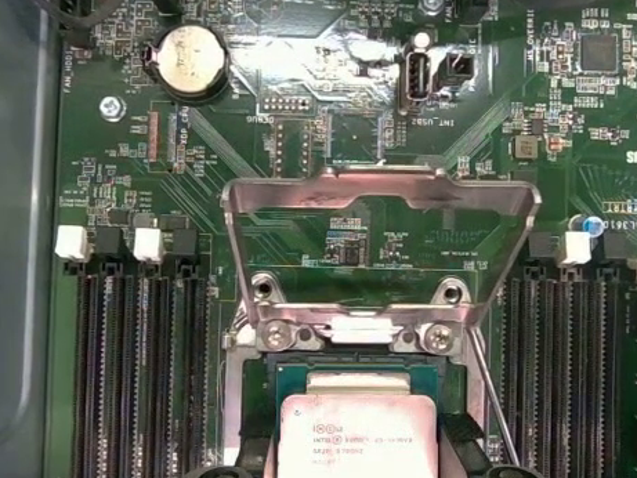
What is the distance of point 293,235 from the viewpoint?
0.163 meters

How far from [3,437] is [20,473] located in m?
0.015

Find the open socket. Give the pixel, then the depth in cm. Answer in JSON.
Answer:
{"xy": [254, 395], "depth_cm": 16.1}

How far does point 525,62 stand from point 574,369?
9.3 centimetres

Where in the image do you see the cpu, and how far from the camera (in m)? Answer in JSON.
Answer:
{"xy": [359, 453], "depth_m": 0.146}

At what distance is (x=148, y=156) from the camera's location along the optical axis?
0.164m

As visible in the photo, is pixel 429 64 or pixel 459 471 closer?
pixel 459 471

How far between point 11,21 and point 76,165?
1.65 inches

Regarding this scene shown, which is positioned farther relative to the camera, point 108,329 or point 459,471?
point 108,329

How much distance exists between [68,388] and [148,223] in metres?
0.054

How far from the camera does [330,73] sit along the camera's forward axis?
0.164 meters

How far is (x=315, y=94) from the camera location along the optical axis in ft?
0.538

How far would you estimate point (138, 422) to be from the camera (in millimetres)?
161

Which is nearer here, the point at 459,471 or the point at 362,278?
the point at 459,471

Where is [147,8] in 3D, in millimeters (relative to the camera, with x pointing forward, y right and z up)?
(164, -52, 70)

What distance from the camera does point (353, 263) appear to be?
163mm

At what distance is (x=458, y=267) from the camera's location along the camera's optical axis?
16.3 cm

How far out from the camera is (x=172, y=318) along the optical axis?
0.161m

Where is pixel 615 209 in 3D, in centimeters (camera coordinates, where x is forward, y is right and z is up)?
(16.4, 9.0, 0.9)
